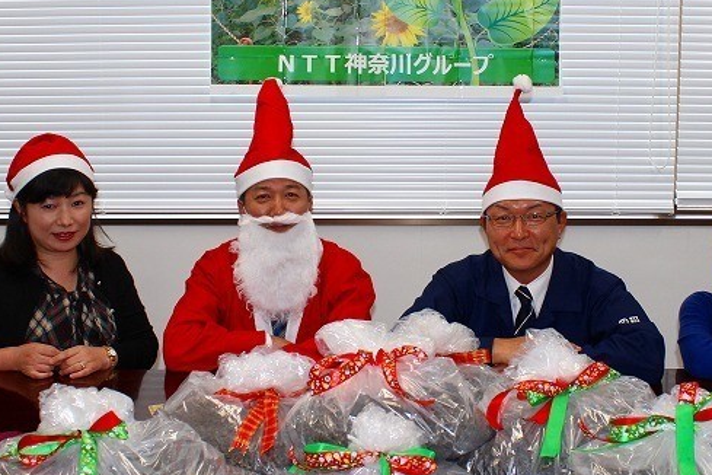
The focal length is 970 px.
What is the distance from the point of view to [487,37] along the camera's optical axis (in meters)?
3.13

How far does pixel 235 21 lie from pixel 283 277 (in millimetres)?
1088

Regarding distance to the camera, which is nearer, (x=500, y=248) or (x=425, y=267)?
(x=500, y=248)

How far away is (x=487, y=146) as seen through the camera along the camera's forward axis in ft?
10.5

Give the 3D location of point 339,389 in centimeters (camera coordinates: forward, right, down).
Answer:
(146, -2, 23)

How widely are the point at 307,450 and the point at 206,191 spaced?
2.10m

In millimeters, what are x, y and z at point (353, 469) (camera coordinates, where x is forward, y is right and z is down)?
(1240, -3, 294)

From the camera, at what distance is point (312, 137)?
3.23 metres

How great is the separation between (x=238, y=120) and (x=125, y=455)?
2061mm

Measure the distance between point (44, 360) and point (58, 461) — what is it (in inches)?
34.3

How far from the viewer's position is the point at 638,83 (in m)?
3.16

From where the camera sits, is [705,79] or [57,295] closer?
[57,295]

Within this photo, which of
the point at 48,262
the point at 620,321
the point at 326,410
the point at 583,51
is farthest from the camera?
the point at 583,51

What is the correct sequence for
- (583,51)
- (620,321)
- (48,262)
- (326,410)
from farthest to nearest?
(583,51) → (48,262) → (620,321) → (326,410)

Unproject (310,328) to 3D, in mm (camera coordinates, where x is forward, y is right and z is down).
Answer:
(2518, -116, 235)

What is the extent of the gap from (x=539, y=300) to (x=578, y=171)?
1031 mm

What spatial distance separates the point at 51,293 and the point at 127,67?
986mm

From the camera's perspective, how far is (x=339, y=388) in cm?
146

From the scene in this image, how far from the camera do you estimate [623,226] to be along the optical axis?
10.7 ft

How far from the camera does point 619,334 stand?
2088 millimetres

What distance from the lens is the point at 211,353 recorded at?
2.27 meters

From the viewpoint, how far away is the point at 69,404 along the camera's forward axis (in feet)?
4.48

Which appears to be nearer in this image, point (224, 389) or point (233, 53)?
point (224, 389)
